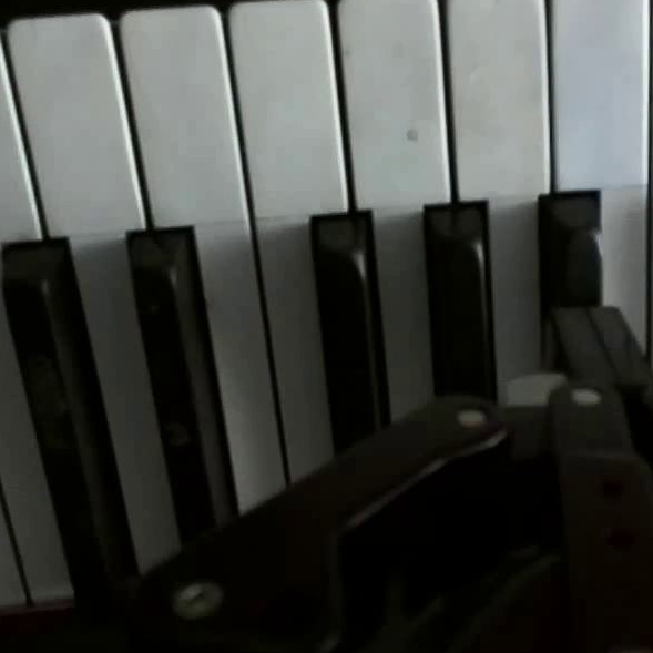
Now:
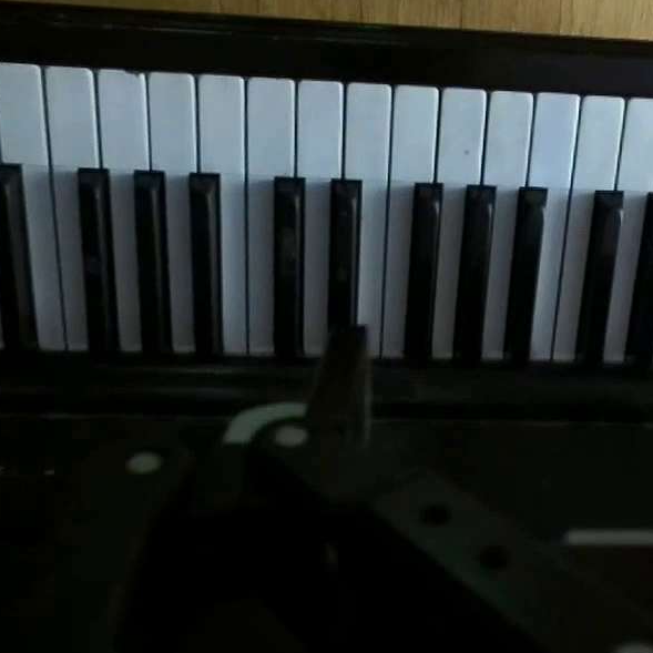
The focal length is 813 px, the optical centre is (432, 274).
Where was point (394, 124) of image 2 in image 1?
[240, 92]
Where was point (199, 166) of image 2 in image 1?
out of view
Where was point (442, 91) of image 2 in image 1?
[337, 4]
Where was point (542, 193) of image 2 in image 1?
[590, 202]
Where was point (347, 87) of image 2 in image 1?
[118, 21]
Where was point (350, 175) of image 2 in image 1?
[165, 219]
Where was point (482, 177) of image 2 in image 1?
[455, 185]
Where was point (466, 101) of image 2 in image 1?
[393, 19]
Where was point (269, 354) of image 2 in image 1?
[73, 599]
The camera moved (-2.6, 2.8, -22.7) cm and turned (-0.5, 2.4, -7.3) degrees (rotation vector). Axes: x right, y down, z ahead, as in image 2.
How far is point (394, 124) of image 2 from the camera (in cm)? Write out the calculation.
Same point in image 1: (240, 92)
Lens distortion: small
Corrected for the turn = (240, 92) rotated by (0.5, -2.4, 7.3) degrees = (229, 57)
Disparity in x = 229 - 394 = -165 px
Pixels from centre = 229 - 432 = -203 px
Depth = (focal length * move right - pixels from centre * move ahead) / disparity = (813 * (-2.6) - (-203) * (-22.7)) / (-165) = (-2113.8 - 4608.1) / (-165) = -6721.9 / (-165) = 40.7 cm
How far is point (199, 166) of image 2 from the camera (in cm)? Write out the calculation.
Same point in image 1: out of view, so can't triangulate
Estimated depth ≈ 40.5 cm
